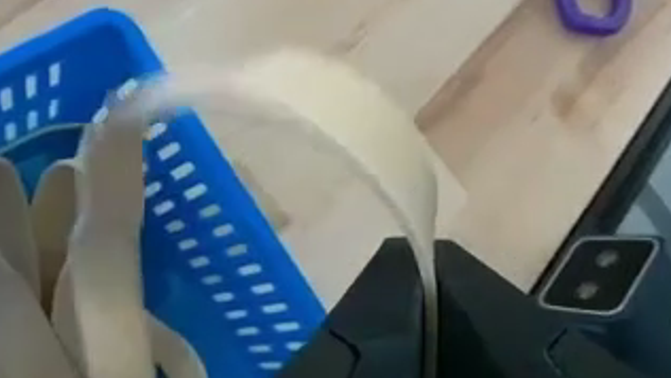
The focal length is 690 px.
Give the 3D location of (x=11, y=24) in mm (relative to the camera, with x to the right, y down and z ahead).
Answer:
(-106, -54, 224)

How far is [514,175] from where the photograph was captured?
1.036 ft

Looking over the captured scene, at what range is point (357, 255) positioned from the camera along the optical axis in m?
0.272

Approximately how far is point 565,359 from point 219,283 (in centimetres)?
17.0

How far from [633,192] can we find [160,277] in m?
0.246

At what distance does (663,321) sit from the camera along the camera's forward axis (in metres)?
0.269

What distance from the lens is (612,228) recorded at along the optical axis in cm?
33.7

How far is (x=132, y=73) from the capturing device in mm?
189

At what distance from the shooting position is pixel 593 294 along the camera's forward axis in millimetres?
277

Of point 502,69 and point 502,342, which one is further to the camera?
point 502,69

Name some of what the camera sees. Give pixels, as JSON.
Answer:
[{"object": "pale tan band", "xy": [330, 100]}]

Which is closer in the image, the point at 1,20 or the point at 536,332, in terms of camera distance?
the point at 536,332

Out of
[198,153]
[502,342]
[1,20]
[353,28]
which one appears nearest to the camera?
[502,342]

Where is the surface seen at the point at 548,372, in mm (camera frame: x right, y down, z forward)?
(20, 17, 64)

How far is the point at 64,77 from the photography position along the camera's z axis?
7.48 inches

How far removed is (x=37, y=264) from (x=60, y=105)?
0.047 metres

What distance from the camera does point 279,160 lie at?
0.860 feet
